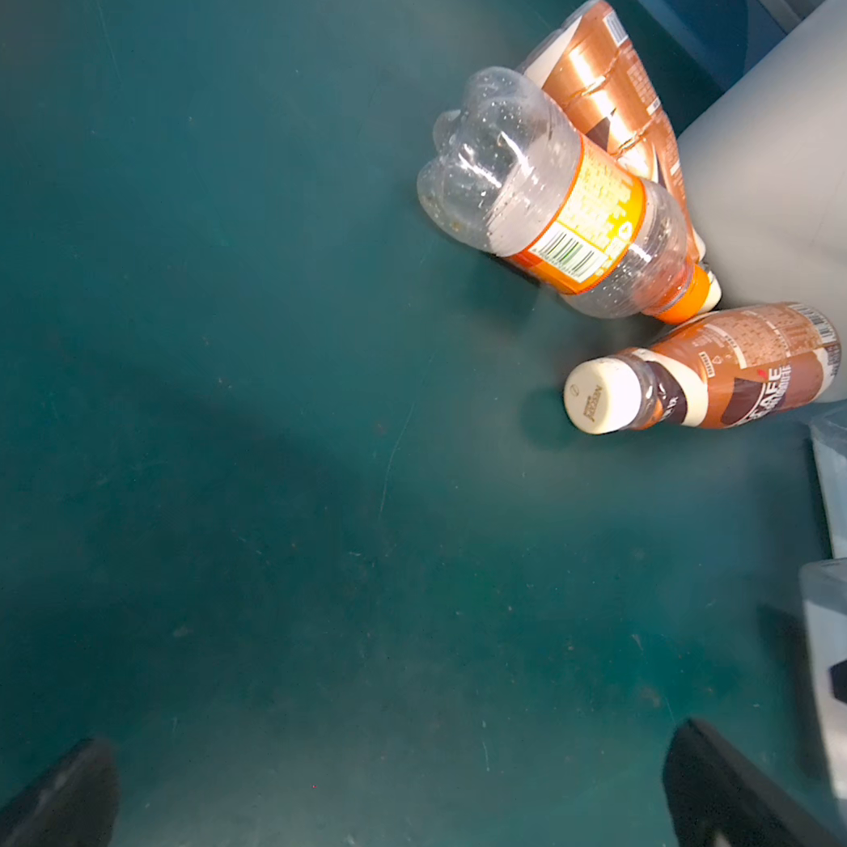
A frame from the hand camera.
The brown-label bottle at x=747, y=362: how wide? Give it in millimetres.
51 mm

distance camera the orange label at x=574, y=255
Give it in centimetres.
23.4 cm

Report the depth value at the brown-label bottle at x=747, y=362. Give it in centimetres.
26.0 cm

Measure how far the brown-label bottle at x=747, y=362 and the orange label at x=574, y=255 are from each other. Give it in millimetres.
104 mm

